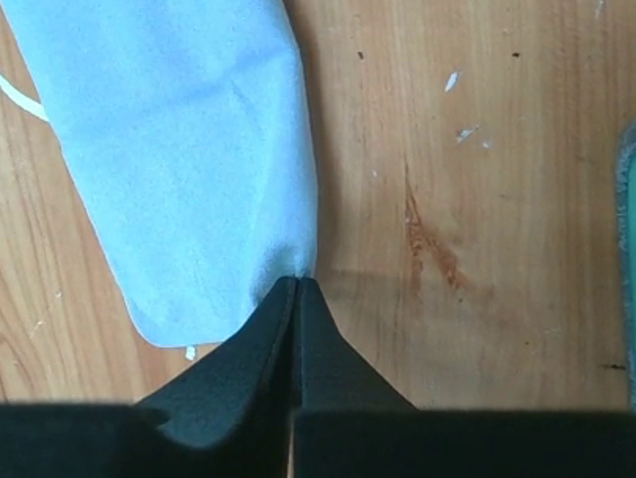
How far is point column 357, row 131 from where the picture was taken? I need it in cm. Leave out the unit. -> 14.2
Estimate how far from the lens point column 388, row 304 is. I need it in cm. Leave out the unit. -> 15.5
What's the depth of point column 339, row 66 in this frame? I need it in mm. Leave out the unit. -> 137
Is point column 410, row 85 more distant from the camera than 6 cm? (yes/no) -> yes
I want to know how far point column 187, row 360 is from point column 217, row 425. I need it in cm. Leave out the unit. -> 10.9
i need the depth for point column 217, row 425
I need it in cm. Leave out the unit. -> 7.5
